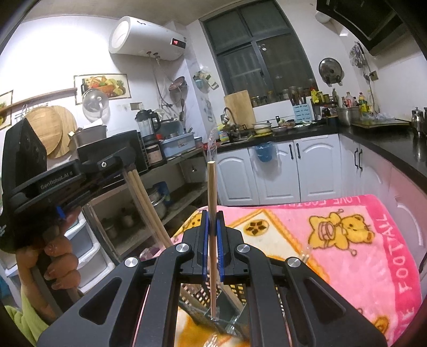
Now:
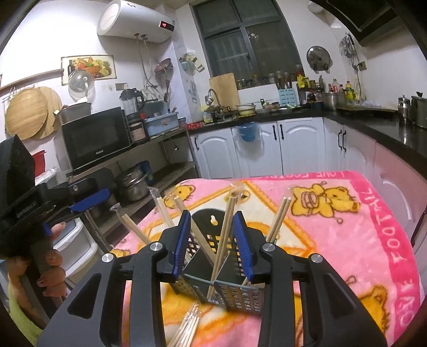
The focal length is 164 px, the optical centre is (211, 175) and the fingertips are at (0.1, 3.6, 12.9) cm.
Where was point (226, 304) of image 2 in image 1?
[243, 336]
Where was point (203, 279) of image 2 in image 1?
[223, 320]
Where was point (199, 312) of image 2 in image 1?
[217, 341]
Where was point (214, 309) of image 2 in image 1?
[232, 339]
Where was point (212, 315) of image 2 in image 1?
[229, 344]
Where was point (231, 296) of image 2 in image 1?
[247, 330]
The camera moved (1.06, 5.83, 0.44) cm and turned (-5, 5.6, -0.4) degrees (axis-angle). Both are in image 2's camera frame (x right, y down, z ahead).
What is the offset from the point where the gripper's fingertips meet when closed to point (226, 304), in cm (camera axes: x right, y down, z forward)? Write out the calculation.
Same point in image 1: (243, 336)
Lens distortion: too large to triangulate
Depth by eye: about 19.1 cm
Right of the camera: about 2.3 cm
Down from the camera: about 19.5 cm
Offset = (right, down, depth) - fingertips = (2.3, 19.5, 19.1) - (0.1, 3.6, 12.9) = (2.2, 15.9, 6.2) cm
Between the fingers? no
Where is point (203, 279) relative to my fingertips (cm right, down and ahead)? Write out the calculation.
Same point in image 1: (223, 320)
Lens distortion: too large to triangulate
Depth by eye: about 17.8 cm
Right of the camera: about -1.1 cm
Down from the camera: about 13.3 cm
Offset = (right, down, depth) - fingertips = (-1.1, 13.3, 17.8) - (0.1, 3.6, 12.9) = (-1.2, 9.7, 4.9) cm
Between the fingers? no
